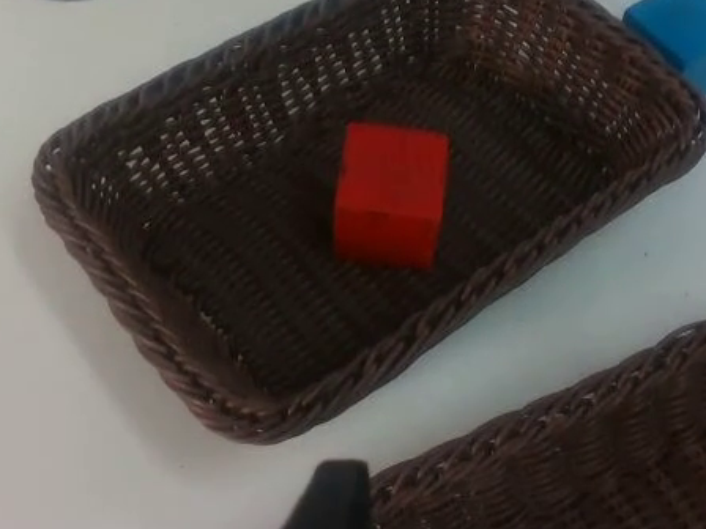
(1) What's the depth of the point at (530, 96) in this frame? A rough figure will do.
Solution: 0.54 metres or so.
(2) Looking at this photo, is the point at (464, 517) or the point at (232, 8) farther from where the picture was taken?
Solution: Looks like the point at (232, 8).
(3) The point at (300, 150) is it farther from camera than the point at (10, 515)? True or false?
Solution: true
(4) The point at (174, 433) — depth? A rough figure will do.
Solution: It's 0.45 metres away.
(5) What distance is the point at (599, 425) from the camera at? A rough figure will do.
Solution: It's roughly 0.40 metres from the lens.
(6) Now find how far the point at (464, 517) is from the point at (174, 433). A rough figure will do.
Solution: approx 0.14 metres
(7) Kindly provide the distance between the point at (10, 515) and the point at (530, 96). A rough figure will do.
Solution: roughly 0.34 metres
